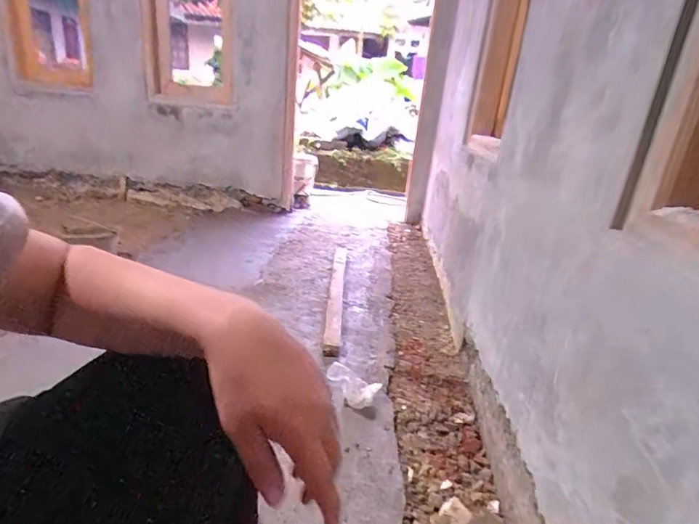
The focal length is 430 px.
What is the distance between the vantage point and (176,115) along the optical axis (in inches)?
102.95

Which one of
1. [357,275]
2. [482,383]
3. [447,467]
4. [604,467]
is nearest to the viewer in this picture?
[604,467]

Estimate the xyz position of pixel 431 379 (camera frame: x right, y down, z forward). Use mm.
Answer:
(261, 375, 1369)

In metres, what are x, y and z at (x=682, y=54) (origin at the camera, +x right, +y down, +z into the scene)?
(0.435, -0.271, 0.560)

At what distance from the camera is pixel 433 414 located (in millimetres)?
1221

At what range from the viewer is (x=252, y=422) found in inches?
12.86

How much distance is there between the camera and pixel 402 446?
1.08 m

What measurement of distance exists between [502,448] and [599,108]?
76.5cm

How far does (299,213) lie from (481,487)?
83.70 inches

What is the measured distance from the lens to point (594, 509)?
1.958 feet

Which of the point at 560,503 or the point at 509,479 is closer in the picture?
the point at 560,503

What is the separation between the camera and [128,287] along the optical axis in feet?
1.35

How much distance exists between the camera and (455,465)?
105.5 cm

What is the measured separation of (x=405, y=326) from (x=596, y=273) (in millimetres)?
978

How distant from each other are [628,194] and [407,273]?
1.51 m

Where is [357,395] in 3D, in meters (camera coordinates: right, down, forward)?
(0.022, 0.354, 1.138)

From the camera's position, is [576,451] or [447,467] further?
[447,467]

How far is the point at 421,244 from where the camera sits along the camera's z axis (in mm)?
2535

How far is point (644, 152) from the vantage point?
0.64 m

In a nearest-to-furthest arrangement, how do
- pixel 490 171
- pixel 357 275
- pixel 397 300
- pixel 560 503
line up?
pixel 560 503 < pixel 490 171 < pixel 397 300 < pixel 357 275

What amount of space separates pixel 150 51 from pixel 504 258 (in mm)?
2314

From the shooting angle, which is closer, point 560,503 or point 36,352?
point 560,503

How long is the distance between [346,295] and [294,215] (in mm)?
1154
